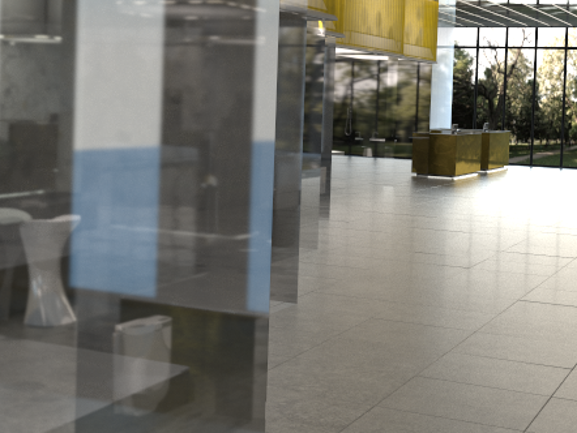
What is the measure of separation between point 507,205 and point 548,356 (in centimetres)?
1765

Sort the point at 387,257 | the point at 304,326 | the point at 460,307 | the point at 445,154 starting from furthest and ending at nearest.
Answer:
the point at 445,154 → the point at 387,257 → the point at 460,307 → the point at 304,326

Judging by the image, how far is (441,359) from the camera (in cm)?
1137

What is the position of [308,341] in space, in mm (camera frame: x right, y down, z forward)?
(201, 1287, 11851)

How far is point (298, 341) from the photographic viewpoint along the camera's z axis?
38.8ft

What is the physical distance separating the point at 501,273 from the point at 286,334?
6.18 m

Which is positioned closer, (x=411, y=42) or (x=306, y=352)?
(x=306, y=352)

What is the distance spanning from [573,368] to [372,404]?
275cm

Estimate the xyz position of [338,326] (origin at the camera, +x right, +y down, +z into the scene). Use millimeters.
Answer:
(548, 1213, 12680)

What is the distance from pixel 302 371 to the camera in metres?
10.5

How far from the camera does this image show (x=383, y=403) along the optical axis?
9.60 metres

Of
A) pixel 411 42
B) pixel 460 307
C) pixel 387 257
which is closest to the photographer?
pixel 460 307

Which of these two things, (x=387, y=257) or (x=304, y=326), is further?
(x=387, y=257)

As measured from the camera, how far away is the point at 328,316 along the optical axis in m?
13.2

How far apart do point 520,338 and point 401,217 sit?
40.9 feet

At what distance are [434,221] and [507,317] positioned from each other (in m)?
10.8

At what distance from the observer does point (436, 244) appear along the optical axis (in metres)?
20.5

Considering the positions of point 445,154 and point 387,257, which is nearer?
point 387,257

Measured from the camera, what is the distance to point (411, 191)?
32.4m

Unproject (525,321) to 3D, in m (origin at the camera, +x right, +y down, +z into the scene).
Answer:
(2.75, 1.21, 13.59)

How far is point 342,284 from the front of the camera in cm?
1550

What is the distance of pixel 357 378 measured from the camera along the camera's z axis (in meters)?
10.4

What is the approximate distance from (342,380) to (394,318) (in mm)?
3112
